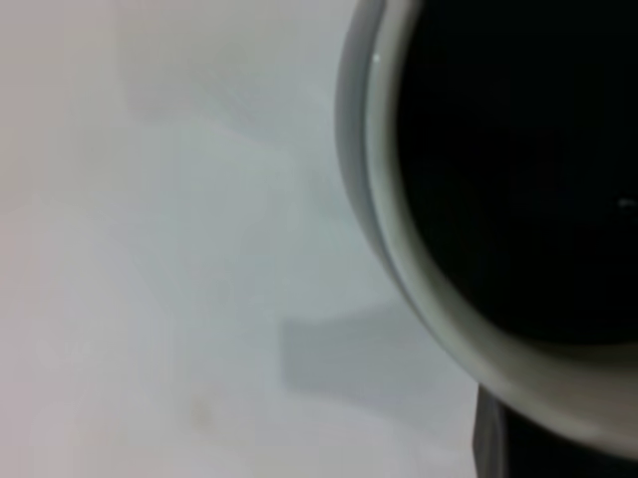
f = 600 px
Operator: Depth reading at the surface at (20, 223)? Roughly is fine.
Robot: 7 inches
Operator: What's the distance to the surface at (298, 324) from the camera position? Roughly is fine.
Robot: 7 inches
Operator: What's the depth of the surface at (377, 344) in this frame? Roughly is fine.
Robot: 7 inches
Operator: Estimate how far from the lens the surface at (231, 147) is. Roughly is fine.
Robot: 7 inches
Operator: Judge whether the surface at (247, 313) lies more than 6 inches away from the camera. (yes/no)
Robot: yes
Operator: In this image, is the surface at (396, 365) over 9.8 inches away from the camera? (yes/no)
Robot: no
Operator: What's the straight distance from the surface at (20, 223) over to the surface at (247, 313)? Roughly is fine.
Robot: 3 inches
